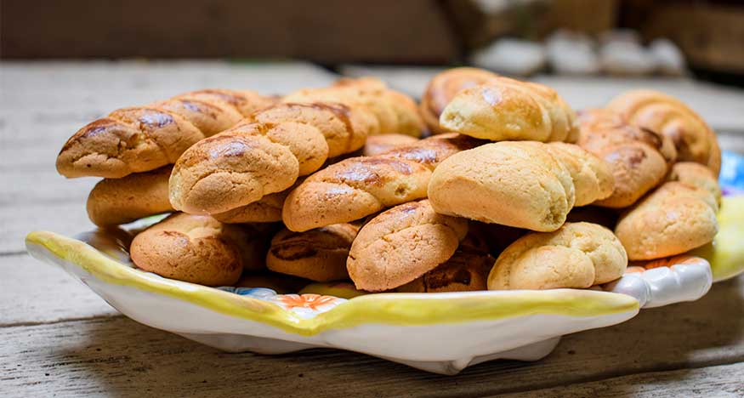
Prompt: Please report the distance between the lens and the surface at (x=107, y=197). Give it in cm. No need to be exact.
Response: 44 cm.

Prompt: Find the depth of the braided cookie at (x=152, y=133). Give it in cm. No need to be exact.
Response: 43 cm.

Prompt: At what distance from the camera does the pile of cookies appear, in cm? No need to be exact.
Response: 41 cm.

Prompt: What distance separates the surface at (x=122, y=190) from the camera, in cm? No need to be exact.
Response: 44 cm.

